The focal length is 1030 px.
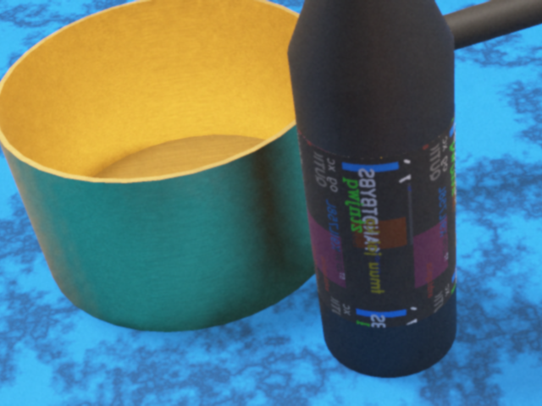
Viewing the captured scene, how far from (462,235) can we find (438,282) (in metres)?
0.120

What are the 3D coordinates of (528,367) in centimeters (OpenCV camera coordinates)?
(13.8, 8.8, 54.8)

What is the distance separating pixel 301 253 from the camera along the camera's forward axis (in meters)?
0.604

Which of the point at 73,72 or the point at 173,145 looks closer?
the point at 73,72

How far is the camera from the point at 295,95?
1.542 ft

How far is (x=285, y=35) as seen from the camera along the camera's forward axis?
658 millimetres

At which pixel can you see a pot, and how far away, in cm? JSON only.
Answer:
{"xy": [170, 119], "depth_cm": 73.5}

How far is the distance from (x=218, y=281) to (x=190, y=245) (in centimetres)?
3.3

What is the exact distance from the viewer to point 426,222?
49.1 cm

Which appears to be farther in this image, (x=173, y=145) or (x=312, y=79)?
(x=173, y=145)

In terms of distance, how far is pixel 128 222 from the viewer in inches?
21.49

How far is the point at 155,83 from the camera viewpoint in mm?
715

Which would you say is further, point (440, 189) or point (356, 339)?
point (356, 339)

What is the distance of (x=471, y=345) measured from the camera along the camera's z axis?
565 millimetres

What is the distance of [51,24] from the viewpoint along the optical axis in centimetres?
91.3

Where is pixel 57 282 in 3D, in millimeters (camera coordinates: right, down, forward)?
(-132, 49, 635)

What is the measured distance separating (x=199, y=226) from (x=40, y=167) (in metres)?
0.090

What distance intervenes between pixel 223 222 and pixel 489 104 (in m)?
0.273
